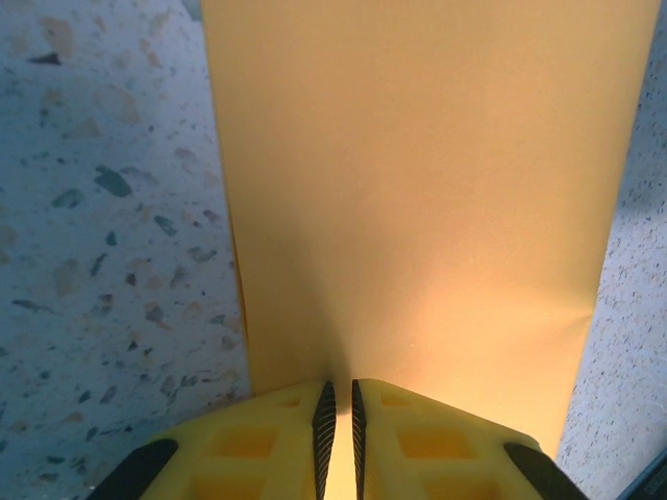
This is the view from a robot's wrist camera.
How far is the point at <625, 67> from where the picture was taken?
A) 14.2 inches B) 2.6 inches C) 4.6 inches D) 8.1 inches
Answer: C
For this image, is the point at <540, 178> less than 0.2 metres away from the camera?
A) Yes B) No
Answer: A
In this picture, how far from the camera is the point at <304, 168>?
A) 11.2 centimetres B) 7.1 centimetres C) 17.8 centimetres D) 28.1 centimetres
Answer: B
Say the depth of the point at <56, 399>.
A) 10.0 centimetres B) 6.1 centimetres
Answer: B
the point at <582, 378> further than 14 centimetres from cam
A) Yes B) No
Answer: A
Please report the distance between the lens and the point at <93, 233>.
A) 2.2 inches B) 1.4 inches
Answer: A
